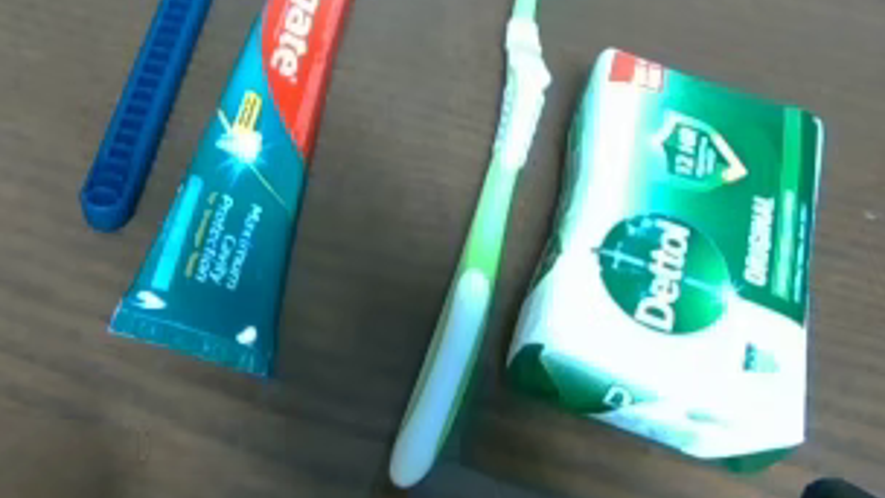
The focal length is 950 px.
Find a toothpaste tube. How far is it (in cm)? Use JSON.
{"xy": [202, 304], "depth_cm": 20.3}
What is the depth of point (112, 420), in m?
0.196
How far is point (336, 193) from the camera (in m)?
0.230
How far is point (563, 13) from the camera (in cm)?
26.9
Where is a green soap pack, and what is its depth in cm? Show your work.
Position in the image: (662, 327)
Edge pixels: (557, 225), (804, 295)
Size in pixels = √((804 - 557)² + (295 - 225)²) = 257 px
Physical size ≈ 5.2 cm
Distance from the camera = focal length × physical size / size in pixels = 950 × 5.2 / 257 = 19.2 cm
